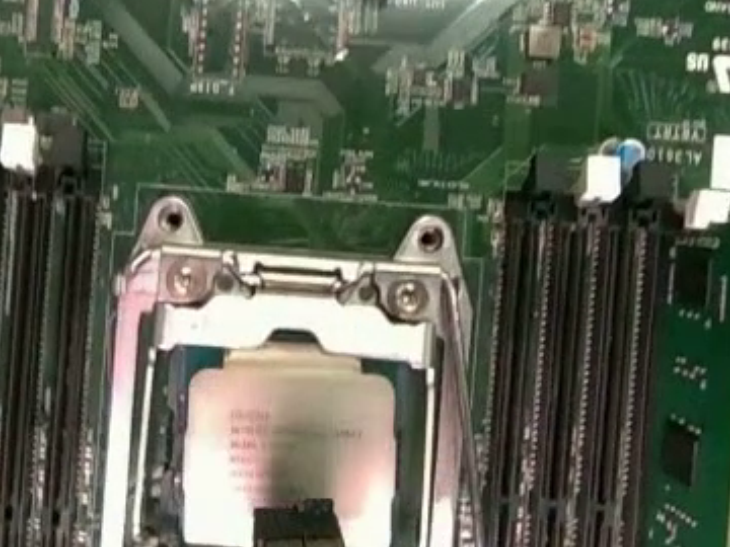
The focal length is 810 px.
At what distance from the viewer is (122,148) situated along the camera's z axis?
6.60 inches

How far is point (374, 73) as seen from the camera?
174mm

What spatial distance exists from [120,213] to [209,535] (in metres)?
0.070

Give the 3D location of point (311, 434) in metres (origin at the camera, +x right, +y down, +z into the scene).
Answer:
(-0.011, 0.033, 0.168)

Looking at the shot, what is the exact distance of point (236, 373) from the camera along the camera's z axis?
166mm

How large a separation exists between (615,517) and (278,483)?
72mm

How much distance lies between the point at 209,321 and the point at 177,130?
0.137ft

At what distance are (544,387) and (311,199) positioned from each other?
2.50 inches

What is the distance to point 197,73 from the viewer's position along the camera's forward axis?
0.554ft

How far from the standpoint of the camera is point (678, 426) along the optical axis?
169 mm

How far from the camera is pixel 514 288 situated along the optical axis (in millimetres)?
177

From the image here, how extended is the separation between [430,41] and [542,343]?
69 mm

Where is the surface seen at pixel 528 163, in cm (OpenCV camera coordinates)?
(3.5, -2.4, 17.9)

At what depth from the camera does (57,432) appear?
0.168m

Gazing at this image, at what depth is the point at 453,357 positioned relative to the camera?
17.7 cm

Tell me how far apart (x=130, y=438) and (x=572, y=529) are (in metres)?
0.096

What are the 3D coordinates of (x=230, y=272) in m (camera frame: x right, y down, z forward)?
(-0.028, 0.000, 0.167)

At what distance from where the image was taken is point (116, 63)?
6.55 inches
